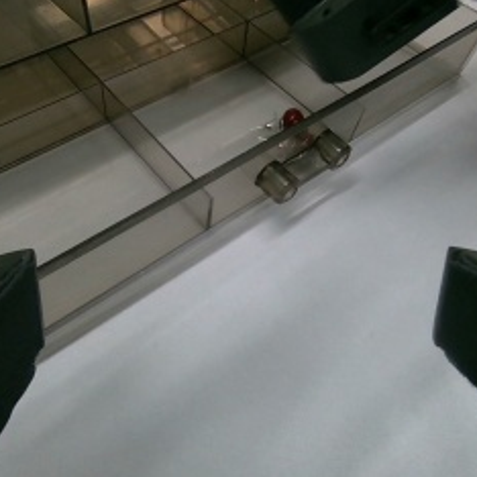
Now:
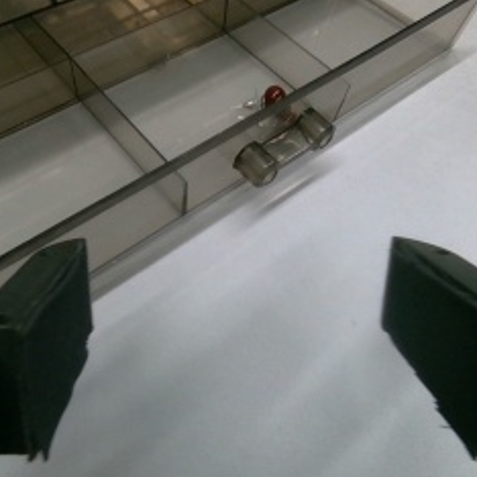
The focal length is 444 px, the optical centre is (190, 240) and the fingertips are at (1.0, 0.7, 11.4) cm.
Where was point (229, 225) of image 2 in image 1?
[253, 238]
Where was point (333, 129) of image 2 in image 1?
[349, 149]
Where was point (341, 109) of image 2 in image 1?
[357, 130]
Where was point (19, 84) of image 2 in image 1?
[51, 107]
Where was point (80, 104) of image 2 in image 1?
[109, 125]
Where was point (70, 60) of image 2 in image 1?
[101, 84]
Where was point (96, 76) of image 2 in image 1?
[125, 99]
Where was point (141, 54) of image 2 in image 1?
[165, 78]
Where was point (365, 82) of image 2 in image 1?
[379, 105]
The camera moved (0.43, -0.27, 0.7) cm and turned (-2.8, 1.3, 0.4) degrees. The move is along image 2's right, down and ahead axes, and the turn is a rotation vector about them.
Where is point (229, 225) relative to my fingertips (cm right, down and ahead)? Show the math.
Same point in image 1: (253, 238)
Lens distortion: small, but the point shifts too little to triangulate reliably
Depth ~ 14.3 cm
Right of the camera = (x - centre x) * depth / focal length = (229 - 190) * 14.3 / 444 = 1.3 cm
Down from the camera = (y - centre y) * depth / focal length = (225 - 240) * 14.3 / 444 = -0.5 cm
From the fingertips = (right, down, depth) - fingertips = (1.3, -0.5, 14.3) - (1.0, 0.7, 11.4) = (0.3, -1.2, 2.9) cm
Between the fingers? no
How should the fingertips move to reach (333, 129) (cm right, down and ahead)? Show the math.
Same point in image 1: (349, 149)
Lens distortion: small
Corrected for the turn = (349, 149) rotated by (2.8, -1.3, -0.4) degrees = (339, 126)
Parallax in x = 339 - 333 = 6 px, too small to triangulate
Depth ~ 14.2 cm
Right of the camera = (x - centre x) * depth / focal length = (333 - 190) * 14.2 / 444 = 4.6 cm
Down from the camera = (y - centre y) * depth / focal length = (129 - 240) * 14.2 / 444 = -3.5 cm
From the fingertips = (right, down, depth) - fingertips = (4.6, -3.5, 14.2) - (1.0, 0.7, 11.4) = (3.6, -4.2, 2.8) cm
Between the fingers? no
